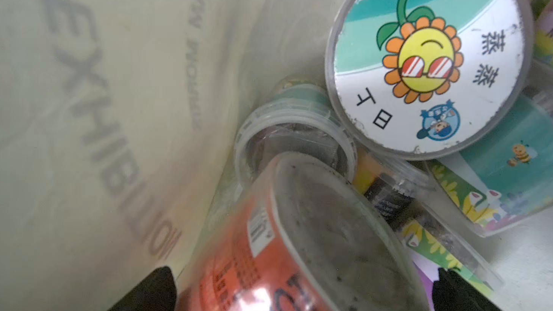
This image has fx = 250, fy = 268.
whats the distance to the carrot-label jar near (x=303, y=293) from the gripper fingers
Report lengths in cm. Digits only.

2.9

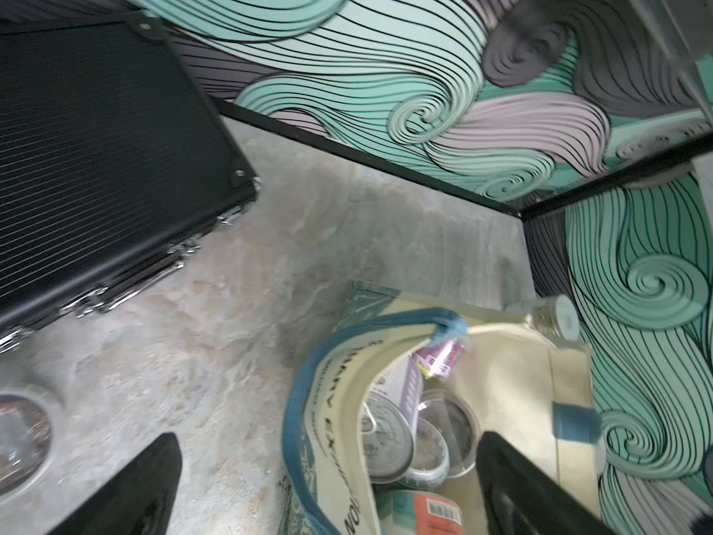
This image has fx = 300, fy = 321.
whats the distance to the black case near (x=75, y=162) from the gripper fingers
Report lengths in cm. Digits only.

29.5

